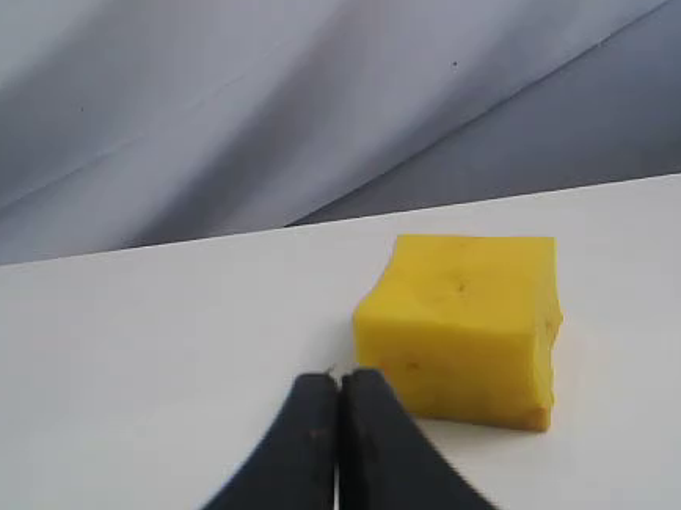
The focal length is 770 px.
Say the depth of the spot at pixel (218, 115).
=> approximately 96.8 cm
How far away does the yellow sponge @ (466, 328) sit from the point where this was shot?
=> approximately 36.3 cm
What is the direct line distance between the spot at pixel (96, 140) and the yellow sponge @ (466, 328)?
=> approximately 71.0 cm
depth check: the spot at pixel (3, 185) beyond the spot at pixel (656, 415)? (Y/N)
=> Y
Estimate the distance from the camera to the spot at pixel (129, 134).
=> approximately 95.7 cm
